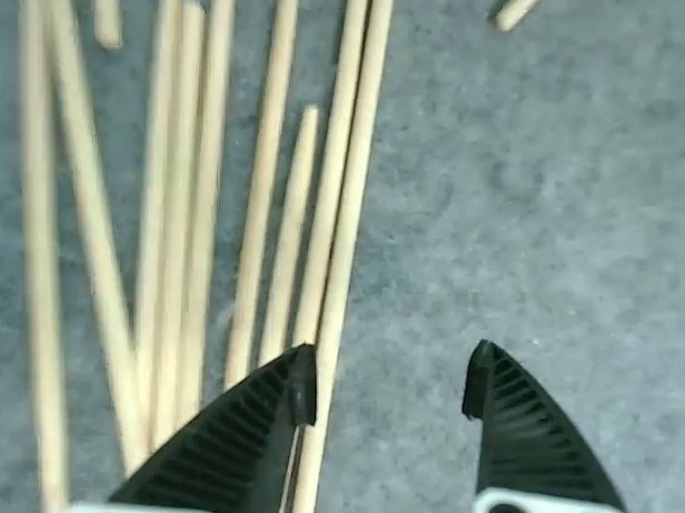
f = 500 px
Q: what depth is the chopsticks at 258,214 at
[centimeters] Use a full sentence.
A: From the viewpoint of this photo, the chopsticks at 258,214 is 13.9 cm away.
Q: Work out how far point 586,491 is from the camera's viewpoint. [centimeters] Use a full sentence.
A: The range from the camera to point 586,491 is 7.6 cm.
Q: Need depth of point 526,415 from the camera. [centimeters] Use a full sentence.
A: Point 526,415 lies at roughly 9.3 cm from the camera.
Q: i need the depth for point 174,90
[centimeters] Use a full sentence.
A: Point 174,90 appears at a camera distance of 13.8 cm.
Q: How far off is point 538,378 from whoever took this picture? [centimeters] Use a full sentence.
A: The distance between the lens and point 538,378 is 15.6 cm.
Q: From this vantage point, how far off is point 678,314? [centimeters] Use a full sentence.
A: The camera sees point 678,314 at a depth of 16.5 cm.
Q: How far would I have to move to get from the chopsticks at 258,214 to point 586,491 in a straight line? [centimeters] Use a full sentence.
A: The distance separating the chopsticks at 258,214 and point 586,491 is roughly 9.9 cm.
